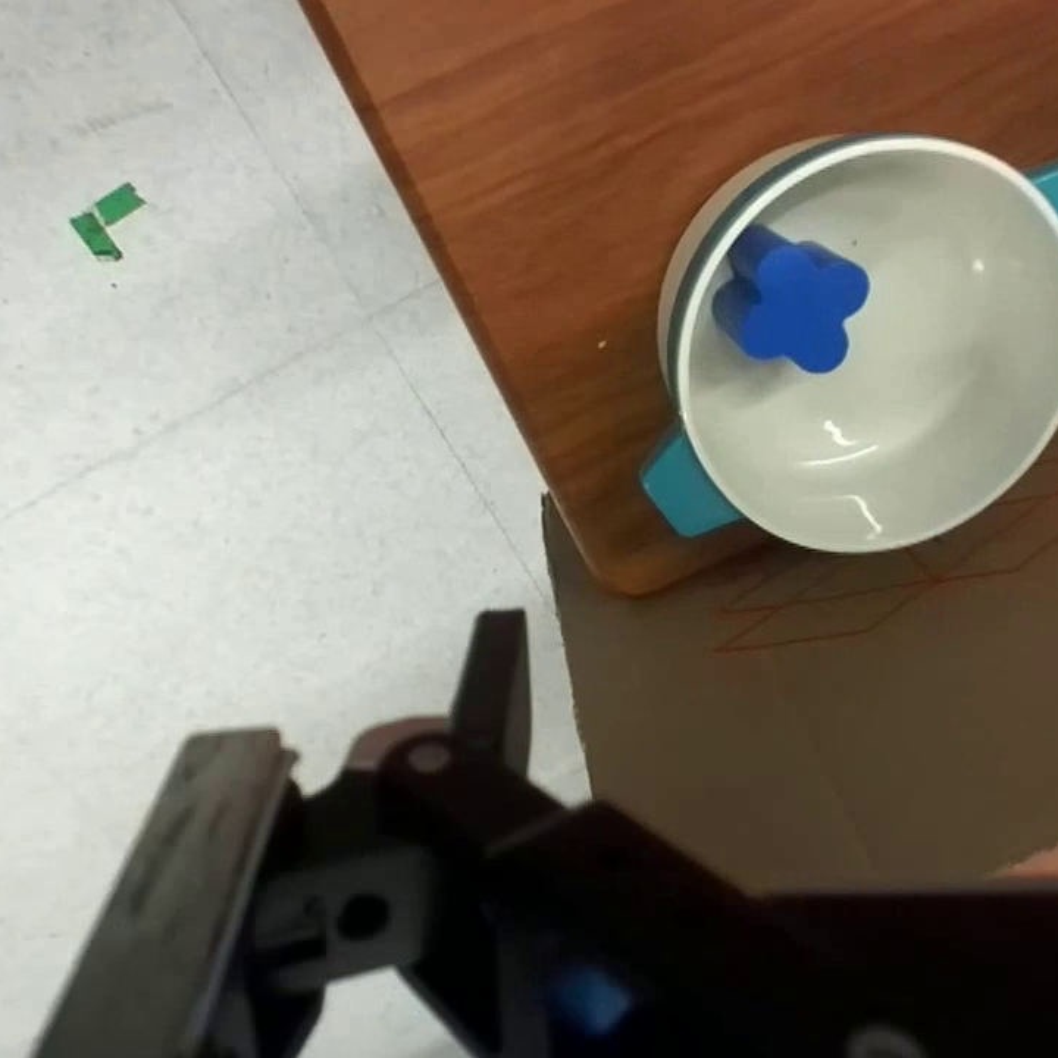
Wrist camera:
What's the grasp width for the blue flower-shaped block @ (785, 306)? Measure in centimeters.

3.9cm.

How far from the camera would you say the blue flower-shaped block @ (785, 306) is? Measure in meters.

0.340m.

